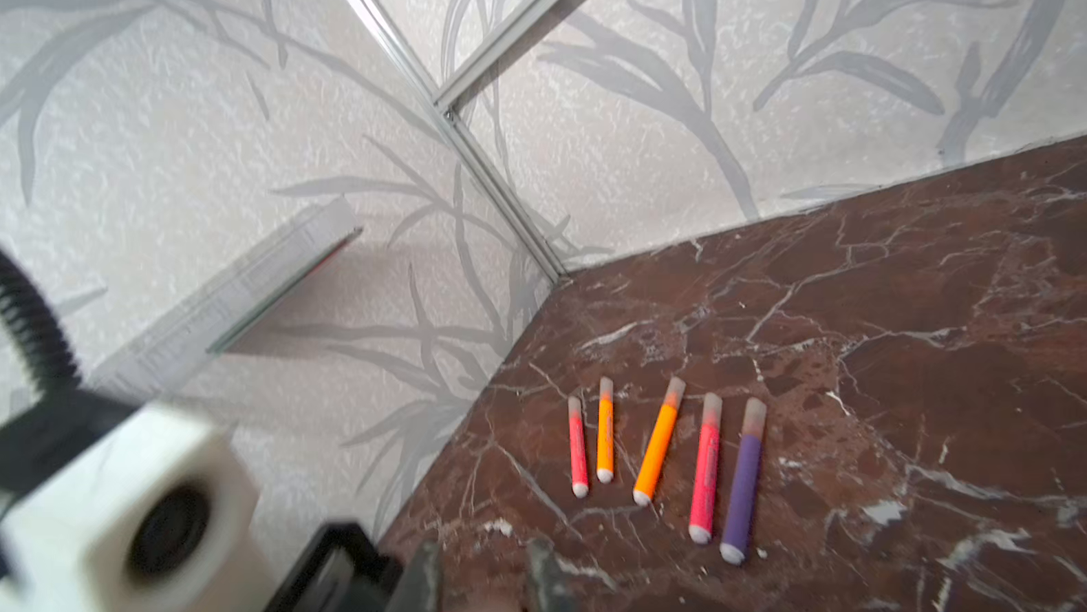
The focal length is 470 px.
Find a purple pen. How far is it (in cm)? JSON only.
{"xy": [735, 544], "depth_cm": 32.9}
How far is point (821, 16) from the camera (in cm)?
48.4
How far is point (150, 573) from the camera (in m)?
0.088
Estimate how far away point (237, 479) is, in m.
0.103
